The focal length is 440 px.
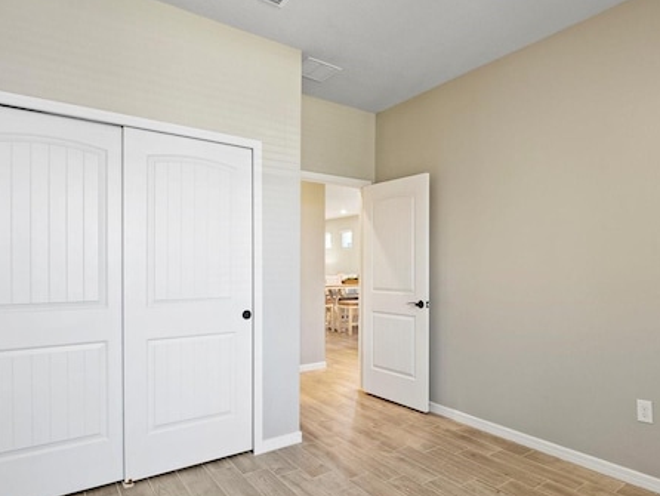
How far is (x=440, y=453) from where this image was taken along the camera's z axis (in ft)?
9.35

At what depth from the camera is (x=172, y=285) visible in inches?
113

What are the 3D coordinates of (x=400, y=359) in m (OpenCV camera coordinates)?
(0.67, 1.04, 3.94)

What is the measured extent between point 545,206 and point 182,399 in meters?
2.76

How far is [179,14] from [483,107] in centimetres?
221

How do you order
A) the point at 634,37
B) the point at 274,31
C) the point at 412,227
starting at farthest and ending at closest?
1. the point at 412,227
2. the point at 274,31
3. the point at 634,37

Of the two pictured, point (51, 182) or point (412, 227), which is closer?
point (51, 182)

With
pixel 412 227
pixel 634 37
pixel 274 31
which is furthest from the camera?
pixel 412 227

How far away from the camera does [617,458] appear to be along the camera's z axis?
2.40 meters

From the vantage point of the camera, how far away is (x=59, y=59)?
264cm

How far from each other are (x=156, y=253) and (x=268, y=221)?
762mm

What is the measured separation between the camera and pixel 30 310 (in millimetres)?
2516

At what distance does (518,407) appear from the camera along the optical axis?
3.01m

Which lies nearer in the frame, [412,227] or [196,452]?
[196,452]

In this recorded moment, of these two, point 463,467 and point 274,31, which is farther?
point 274,31

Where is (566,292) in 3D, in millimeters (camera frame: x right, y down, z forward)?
(1608, 302, 2769)

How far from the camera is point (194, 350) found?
2922 millimetres

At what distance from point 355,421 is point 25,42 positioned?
3220 millimetres

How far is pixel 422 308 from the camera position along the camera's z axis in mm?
3749

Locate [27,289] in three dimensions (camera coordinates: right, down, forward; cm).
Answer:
(-157, 23, 252)

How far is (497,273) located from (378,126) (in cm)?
208

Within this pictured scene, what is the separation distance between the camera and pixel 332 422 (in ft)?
11.6

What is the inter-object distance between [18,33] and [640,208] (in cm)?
353
